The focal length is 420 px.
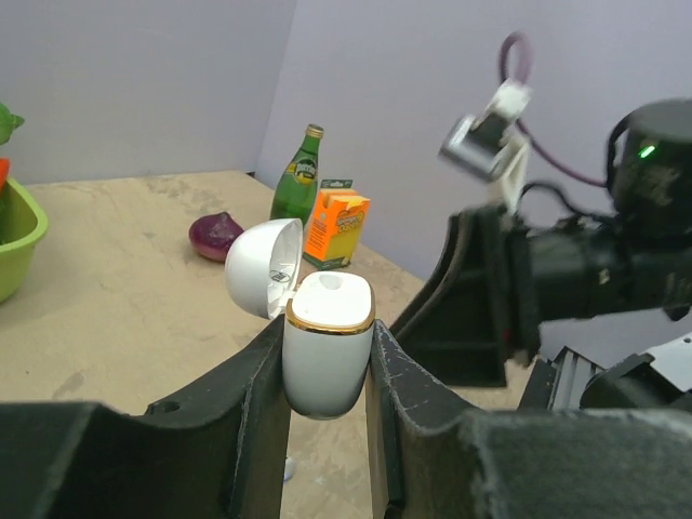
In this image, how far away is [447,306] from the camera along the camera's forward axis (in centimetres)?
24.0

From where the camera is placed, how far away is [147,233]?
59.0 cm

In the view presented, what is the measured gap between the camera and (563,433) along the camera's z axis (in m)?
0.033

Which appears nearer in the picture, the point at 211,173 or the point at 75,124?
the point at 75,124

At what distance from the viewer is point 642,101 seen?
0.566m

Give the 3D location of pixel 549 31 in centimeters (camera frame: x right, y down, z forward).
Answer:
(28.7, -33.6, 60.7)

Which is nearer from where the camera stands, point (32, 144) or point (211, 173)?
point (32, 144)

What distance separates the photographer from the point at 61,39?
54.4 cm

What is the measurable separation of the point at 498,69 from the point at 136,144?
0.603m

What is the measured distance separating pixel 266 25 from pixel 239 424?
0.878 meters

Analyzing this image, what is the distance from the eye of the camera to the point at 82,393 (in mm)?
350

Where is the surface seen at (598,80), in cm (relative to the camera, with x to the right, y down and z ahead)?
(34.7, -25.8, 58.9)

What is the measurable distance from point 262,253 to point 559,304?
193 millimetres

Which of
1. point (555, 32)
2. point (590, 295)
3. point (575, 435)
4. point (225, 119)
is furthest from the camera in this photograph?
point (225, 119)

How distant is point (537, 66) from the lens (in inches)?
24.62

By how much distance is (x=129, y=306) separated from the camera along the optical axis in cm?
45.5

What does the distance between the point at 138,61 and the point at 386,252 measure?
526mm

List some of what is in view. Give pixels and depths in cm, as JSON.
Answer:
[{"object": "case", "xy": [328, 362], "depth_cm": 10.8}, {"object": "lid", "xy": [263, 265], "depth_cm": 12.1}]
